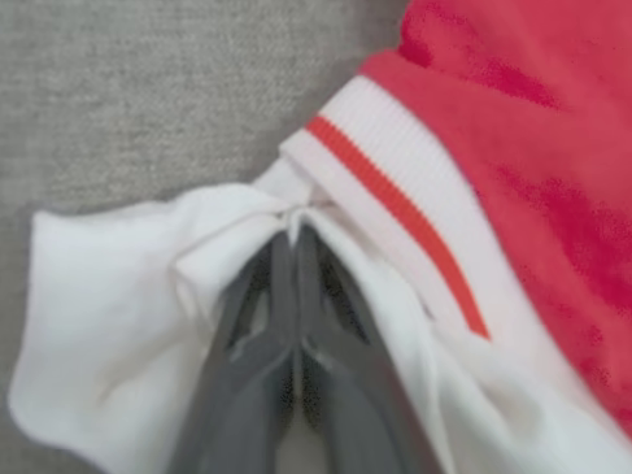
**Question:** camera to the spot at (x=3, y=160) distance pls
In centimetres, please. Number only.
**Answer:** 10.1

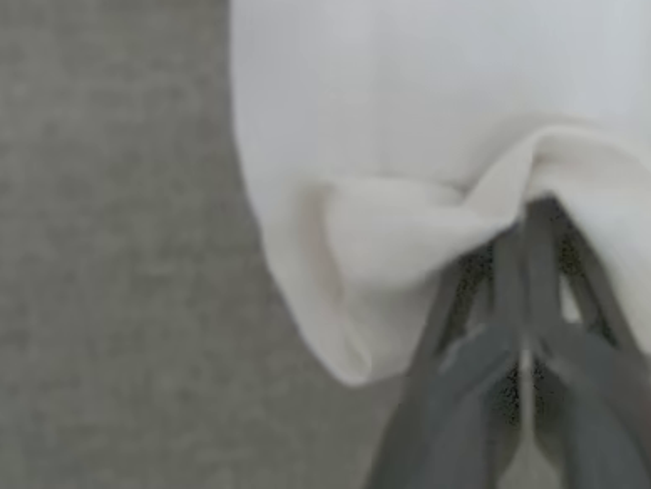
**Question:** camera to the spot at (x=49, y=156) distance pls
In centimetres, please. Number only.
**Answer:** 10.8

